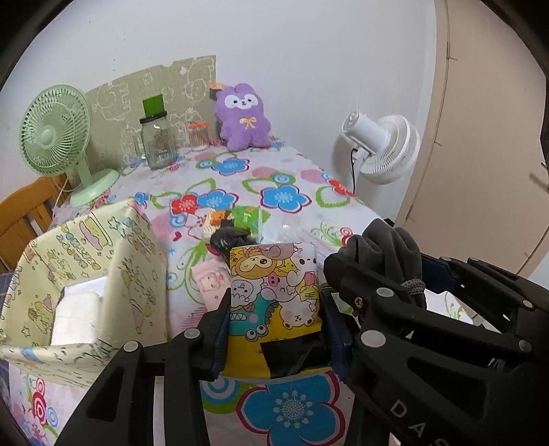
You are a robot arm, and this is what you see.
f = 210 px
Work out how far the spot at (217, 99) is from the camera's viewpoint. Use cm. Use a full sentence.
The z-distance from the camera to the spot at (217, 99) is 48.2 cm.
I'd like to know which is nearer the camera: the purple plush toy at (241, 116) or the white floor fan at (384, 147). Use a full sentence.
Between the purple plush toy at (241, 116) and the white floor fan at (384, 147), the one that comes first in depth is the purple plush toy.
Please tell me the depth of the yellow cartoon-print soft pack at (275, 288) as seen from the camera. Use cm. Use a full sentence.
From the lens, the yellow cartoon-print soft pack at (275, 288) is about 10.5 cm away.
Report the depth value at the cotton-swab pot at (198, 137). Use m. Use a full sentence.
From the lens, the cotton-swab pot at (198, 137) is about 0.501 m away.
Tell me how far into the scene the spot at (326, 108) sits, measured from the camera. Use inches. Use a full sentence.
The depth of the spot at (326, 108) is 26.1 in.
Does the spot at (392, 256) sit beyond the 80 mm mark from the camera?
Yes.
